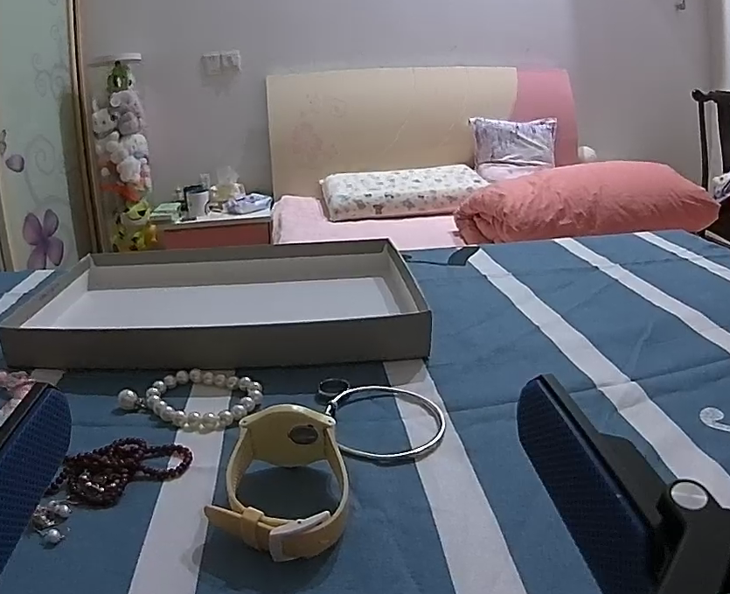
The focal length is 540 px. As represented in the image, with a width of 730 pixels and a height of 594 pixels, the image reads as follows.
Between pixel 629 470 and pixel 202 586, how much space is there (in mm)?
178

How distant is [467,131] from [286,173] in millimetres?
837

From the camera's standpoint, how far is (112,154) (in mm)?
2034

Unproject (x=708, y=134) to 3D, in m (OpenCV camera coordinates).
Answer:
(1.763, -0.737, 2.233)

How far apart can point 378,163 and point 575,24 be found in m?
1.256

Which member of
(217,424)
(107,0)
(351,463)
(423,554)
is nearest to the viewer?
(423,554)

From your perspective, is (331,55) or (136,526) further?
(331,55)

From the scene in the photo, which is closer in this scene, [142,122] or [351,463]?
[351,463]

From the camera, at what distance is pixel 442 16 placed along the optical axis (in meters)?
2.216

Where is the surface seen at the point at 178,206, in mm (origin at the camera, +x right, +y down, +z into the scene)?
(-782, -373, 2161)

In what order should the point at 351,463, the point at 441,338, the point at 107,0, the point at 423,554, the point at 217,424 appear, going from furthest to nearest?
1. the point at 107,0
2. the point at 441,338
3. the point at 217,424
4. the point at 351,463
5. the point at 423,554

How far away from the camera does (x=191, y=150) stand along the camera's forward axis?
2267 millimetres

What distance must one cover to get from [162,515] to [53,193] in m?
2.065

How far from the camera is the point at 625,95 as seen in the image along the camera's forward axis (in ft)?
8.046

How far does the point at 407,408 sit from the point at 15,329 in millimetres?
283

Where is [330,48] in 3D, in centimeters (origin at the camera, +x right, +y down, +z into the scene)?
(-13.7, -108.9, 220.3)

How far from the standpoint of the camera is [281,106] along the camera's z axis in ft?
7.250

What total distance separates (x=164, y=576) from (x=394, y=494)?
11.1 cm

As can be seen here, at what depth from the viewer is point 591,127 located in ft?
8.138

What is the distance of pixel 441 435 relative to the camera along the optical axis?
0.287m

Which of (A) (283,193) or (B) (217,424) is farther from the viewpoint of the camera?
(A) (283,193)

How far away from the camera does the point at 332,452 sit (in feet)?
0.797

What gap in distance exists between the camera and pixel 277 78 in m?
2.172
